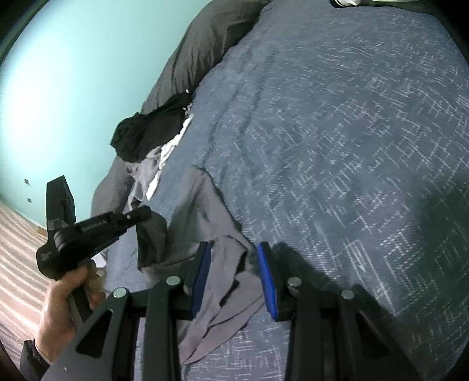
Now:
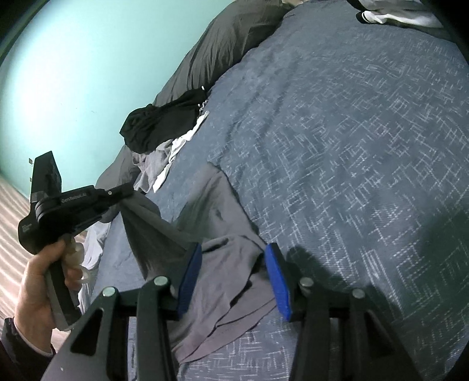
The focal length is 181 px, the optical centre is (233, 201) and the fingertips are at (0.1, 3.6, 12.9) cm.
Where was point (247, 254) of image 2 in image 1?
[231, 253]
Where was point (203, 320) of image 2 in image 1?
[197, 321]
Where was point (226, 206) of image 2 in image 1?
[212, 207]
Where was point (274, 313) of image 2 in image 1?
[262, 311]
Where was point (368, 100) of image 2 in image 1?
[343, 82]
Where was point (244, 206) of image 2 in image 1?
[228, 206]
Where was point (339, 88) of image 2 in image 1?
[314, 75]
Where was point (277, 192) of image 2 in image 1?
[256, 188]
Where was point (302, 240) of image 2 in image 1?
[283, 235]
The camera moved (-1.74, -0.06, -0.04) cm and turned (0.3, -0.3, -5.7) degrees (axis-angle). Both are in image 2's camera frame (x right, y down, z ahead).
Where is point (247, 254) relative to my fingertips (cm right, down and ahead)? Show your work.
Match in image 1: (231, 253)
Lens distortion: small
With the camera's turn undone = (231, 253) rotated by (-0.3, 0.3, 5.7) degrees = (227, 254)
Parallax in x = 227 − 247 = -20 px
Pixels from centre = 227 − 233 = -6 px
Depth = (focal length × move right − pixels from centre × move ahead) / parallax = (181 × (-1.74) − (-6) × (-0.04)) / (-20) = (-314.94 − 0.24) / (-20) = -315.18 / (-20) = 15.8 cm
Right of the camera = (x − centre x) × depth / focal length = (247 − 233) × 15.8 / 181 = 1.2 cm
Down from the camera = (y − centre y) × depth / focal length = (254 − 201) × 15.8 / 181 = 4.6 cm
From the fingertips = (right, down, depth) − fingertips = (1.2, 4.6, 15.8) − (0.1, 3.6, 12.9) = (1.1, 1.0, 2.9) cm
Between the fingers? no
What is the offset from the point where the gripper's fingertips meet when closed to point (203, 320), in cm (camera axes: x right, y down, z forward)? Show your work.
Match in image 1: (197, 321)
Lens distortion: too large to triangulate
Estimated depth ≈ 15.8 cm
Right of the camera ≈ -3.2 cm
Down from the camera ≈ 12.4 cm
From the fingertips = (right, down, depth) − fingertips = (-3.2, 12.4, 15.8) − (0.1, 3.6, 12.9) = (-3.3, 8.8, 2.9) cm
Between the fingers? no
